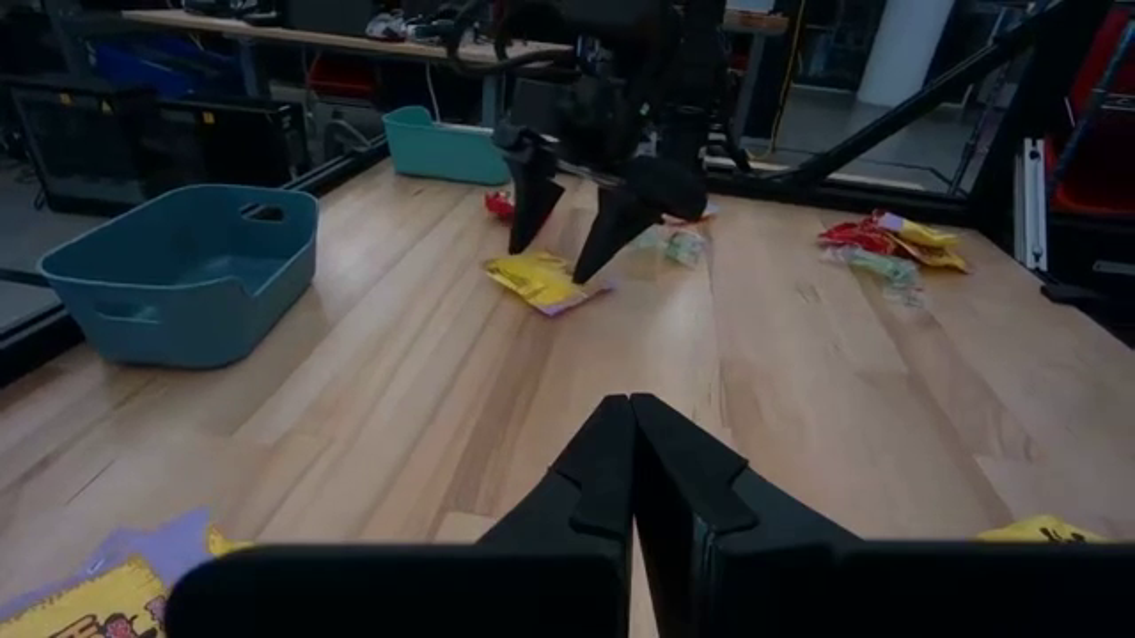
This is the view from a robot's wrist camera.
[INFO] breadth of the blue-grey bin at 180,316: 15.9 cm
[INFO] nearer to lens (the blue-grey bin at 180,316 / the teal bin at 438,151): The blue-grey bin
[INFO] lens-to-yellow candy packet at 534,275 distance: 45.1 cm
